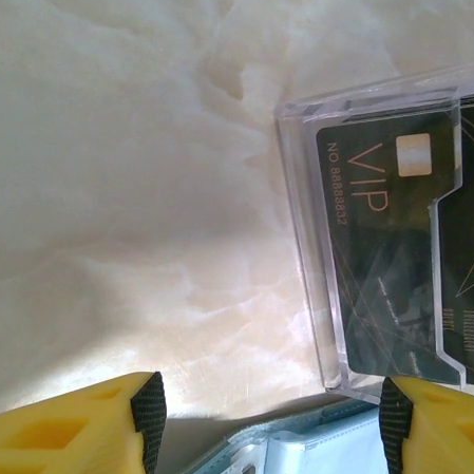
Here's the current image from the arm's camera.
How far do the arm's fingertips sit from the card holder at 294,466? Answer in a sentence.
The distance from the fingertips to the card holder at 294,466 is 7 centimeters.
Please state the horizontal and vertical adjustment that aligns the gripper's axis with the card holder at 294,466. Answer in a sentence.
Move the gripper 1 centimeter to the right and 6 centimeters down.
